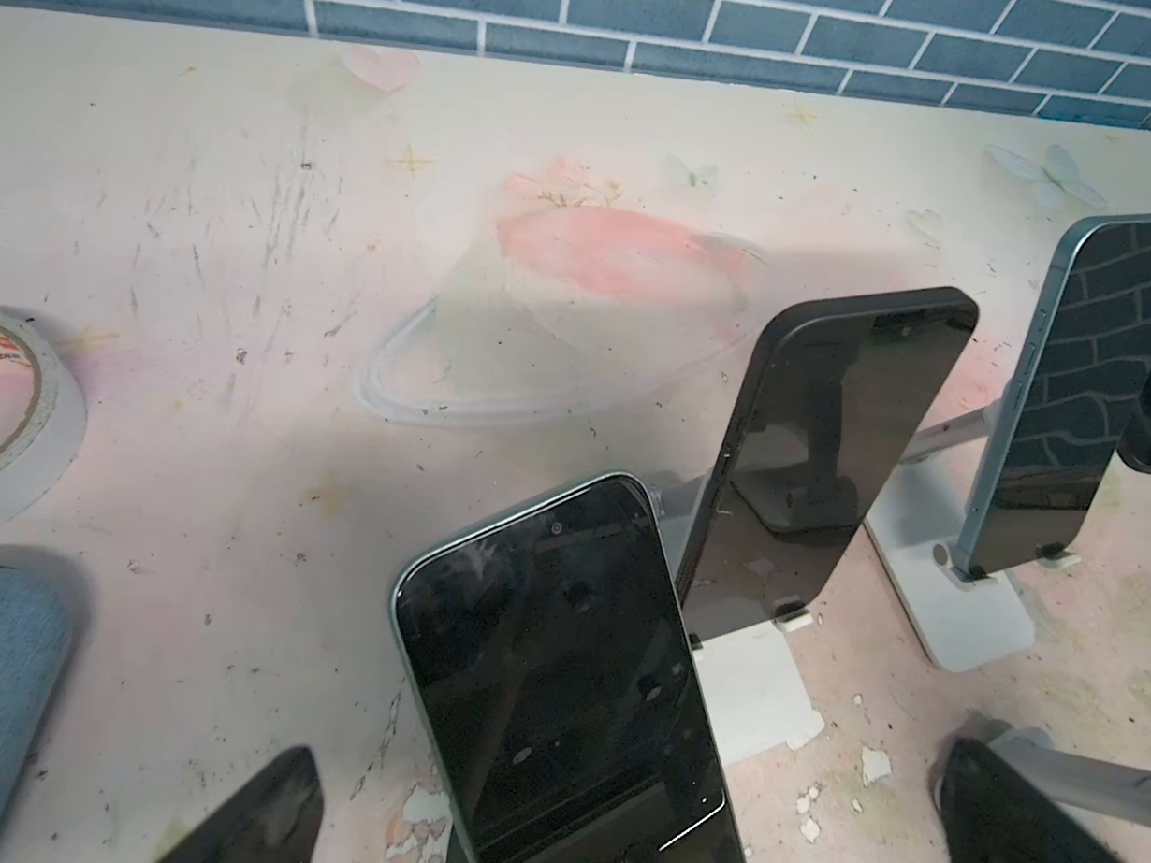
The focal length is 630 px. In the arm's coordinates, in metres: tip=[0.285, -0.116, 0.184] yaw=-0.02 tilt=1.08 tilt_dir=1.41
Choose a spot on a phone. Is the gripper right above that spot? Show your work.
Phone: at (541, 637)
Where the gripper would land: (545, 811)
Offset right in the picture ≈ -0.007 m
Offset up in the picture ≈ 0.033 m
Picture right, in the arm's axes = (cos(yaw), sin(yaw)) = (cos(-0.02), sin(-0.02)) = (1.000, -0.020)
Picture up, in the arm's axes = (-sin(yaw), cos(yaw)) = (0.020, 1.000)
Move = offset right × picture right + offset up × picture up = -0.007 × (1.000, -0.020) + 0.033 × (0.020, 1.000) = (-0.006, 0.033) m
Target = tip + move = (0.285, -0.116) + (-0.006, 0.033) = (0.279, -0.083) m
Length of the move = √((-0.006)² + 0.033²) = 0.034 m
Lined up (within 0.02 m)? 0.034 ≥ 0.02, so no
